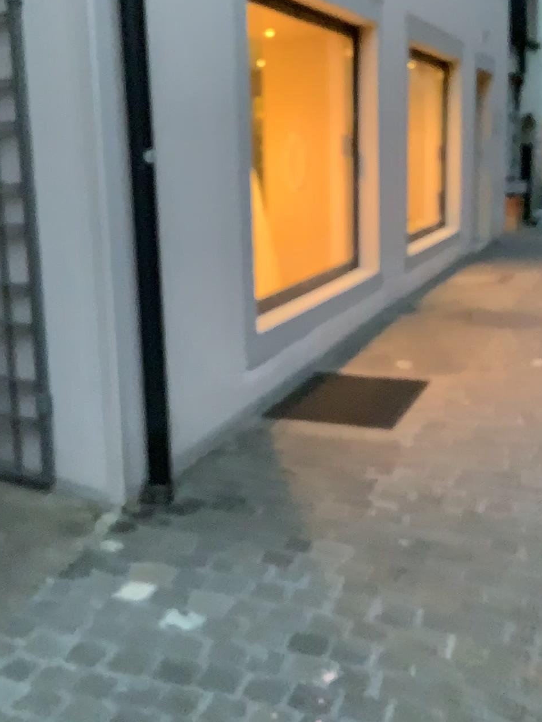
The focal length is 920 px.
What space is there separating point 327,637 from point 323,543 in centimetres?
57

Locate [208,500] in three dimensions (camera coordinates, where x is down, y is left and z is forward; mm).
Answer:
(500, 227, 3341)

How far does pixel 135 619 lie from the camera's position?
2.52 meters

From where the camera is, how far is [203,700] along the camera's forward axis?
216 centimetres

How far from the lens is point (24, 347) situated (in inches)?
135

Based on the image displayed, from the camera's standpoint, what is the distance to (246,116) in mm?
4101

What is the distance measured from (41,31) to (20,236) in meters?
0.74

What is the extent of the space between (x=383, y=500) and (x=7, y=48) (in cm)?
210

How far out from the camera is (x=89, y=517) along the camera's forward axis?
320cm

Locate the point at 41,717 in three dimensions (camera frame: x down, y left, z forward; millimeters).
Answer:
(794, 512, 2082)

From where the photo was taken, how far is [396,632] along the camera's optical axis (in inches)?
97.0

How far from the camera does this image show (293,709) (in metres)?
2.13

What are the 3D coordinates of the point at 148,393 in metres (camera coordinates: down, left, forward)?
(0.12, 0.44, 3.31)

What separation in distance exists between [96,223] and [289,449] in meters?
1.34

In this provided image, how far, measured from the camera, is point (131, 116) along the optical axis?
3073 millimetres

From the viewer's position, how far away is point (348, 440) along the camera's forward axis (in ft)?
13.0

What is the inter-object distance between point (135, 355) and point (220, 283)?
0.84m
